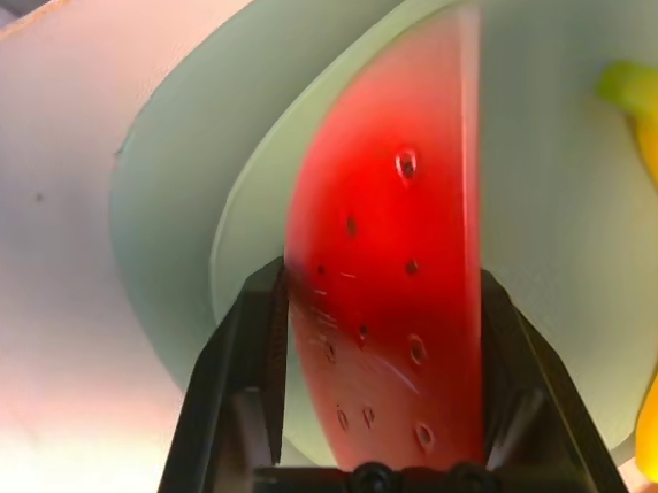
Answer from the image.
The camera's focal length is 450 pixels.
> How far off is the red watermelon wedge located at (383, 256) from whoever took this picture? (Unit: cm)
10.0 centimetres
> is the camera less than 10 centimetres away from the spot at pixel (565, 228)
no
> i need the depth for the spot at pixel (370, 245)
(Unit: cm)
10.2 centimetres
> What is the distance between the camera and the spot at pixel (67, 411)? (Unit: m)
0.134 metres
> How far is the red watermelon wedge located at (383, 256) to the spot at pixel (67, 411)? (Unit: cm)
10.7 centimetres
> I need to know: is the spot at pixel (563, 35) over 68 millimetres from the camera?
yes
